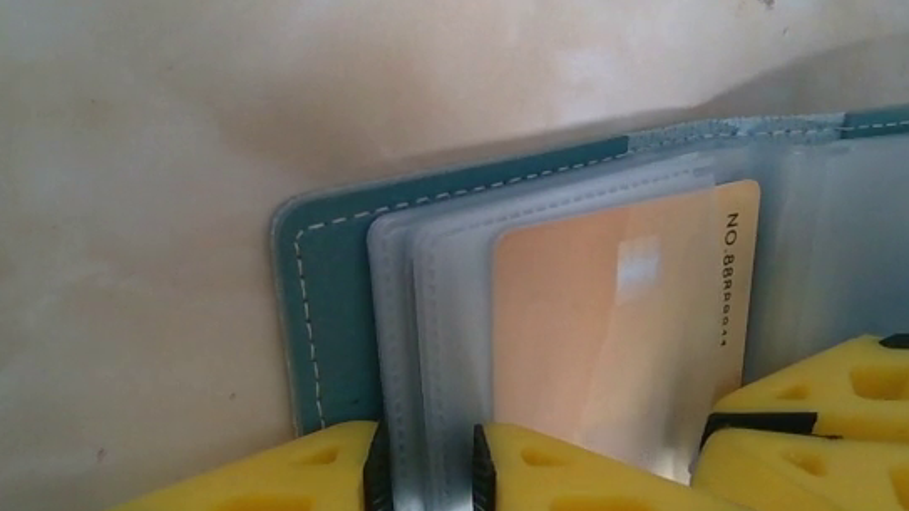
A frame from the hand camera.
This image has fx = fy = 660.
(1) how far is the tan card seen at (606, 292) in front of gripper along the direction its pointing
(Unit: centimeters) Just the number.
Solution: 1.4
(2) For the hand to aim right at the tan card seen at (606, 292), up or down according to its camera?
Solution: up
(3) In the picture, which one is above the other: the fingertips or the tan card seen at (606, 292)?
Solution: the tan card seen at (606, 292)
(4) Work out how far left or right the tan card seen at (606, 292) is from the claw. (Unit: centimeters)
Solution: 2.6 to the right
